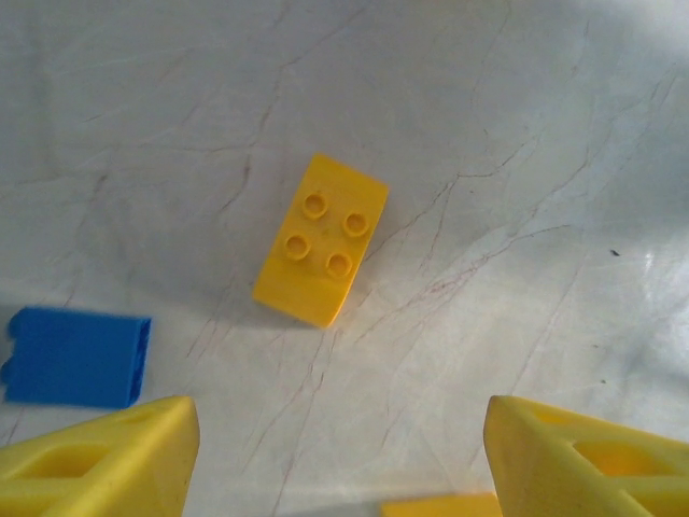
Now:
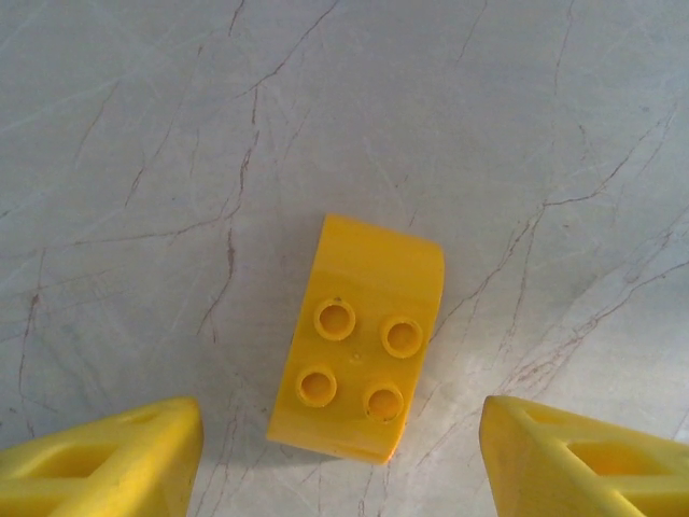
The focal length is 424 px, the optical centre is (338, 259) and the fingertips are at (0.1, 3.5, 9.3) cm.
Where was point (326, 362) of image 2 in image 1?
[304, 231]
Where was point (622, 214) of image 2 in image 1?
[508, 191]
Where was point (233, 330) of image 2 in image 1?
[239, 222]
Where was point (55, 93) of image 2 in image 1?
[148, 47]
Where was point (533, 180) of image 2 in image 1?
[452, 158]
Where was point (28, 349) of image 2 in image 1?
[90, 211]
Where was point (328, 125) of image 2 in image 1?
[324, 100]
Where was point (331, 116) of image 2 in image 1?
[326, 95]
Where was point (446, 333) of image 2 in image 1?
[385, 250]
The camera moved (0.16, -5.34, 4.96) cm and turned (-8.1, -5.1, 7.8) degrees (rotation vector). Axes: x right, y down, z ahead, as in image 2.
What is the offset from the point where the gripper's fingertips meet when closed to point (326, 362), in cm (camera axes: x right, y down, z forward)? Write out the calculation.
Match in image 1: (304, 231)
Lens distortion: small
With the camera's turn undone = (304, 231) rotated by (8.1, 5.1, -7.8) degrees = (334, 173)
Disparity in y = 173 - 362 = -189 px
Pixels from centre = 173 - 259 = -86 px
Depth = (focal length · move down - pixels from centre · move ahead) / disparity = (424 · (-5.34) - (-86) · 4.96) / (-189) = (-2264.16 - (-426.56)) / (-189) = -1837.6 / (-189) = 9.7 cm
Right of the camera = (x - centre x) · depth / focal length = (326 - 338) · 9.7 / 424 = -0.3 cm
Down from the camera = (y - centre y) · depth / focal length = (362 - 259) · 9.7 / 424 = 2.4 cm
From the fingertips = (right, down, depth) - fingertips = (-0.3, 2.4, 9.7) - (0.1, 3.5, 9.3) = (-0.4, -1.1, 0.4) cm
Would closing now pinch that exact spot? maybe
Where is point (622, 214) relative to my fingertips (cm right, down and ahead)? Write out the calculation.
Match in image 1: (508, 191)
Lens distortion: small
With the camera's turn undone = (508, 191) rotated by (8.1, 5.1, -7.8) degrees = (545, 96)
Disparity in y = 96 - 214 = -118 px
Pixels from centre = 96 - 259 = -163 px
Depth = (focal length · move down - pixels from centre · move ahead) / disparity = (424 · (-5.34) - (-163) · 4.96) / (-118) = (-2264.16 - (-808.48)) / (-118) = -1455.68 / (-118) = 12.3 cm
Right of the camera ≈ 8.4 cm
Down from the camera ≈ -1.3 cm
From the fingertips = (right, down, depth) - fingertips = (8.4, -1.3, 12.3) - (0.1, 3.5, 9.3) = (8.3, -4.8, 3.0) cm
Would closing now pinch that exact spot? no
